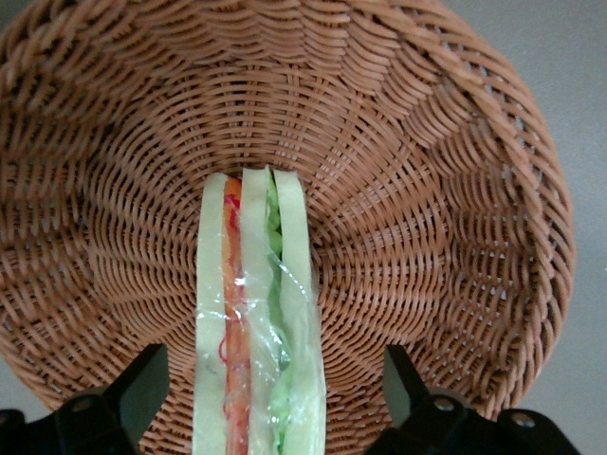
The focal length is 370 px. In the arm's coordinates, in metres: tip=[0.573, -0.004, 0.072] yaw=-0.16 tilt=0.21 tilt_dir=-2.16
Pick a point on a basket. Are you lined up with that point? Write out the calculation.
Basket: at (412, 133)
Where the gripper would land: (278, 350)
Error right in the picture: about 0.061 m
Error up in the picture: about 0.089 m
Picture right, in the arm's axes = (cos(yaw), sin(yaw)) = (cos(-0.16), sin(-0.16)) = (0.987, -0.159)
Picture up, in the arm's axes = (-sin(yaw), cos(yaw)) = (0.159, 0.987)
Move = error right * picture right + error up * picture up = 0.061 * (0.987, -0.159) + 0.089 * (0.159, 0.987) = (0.074, 0.078) m
Goal = tip + move = (0.573, -0.004) + (0.074, 0.078) = (0.647, 0.074) m
Distance to move = sqrt(0.074^2 + 0.078^2) = 0.108 m
Lined up (within 0.02 m)? 0.108 >= 0.02, so no
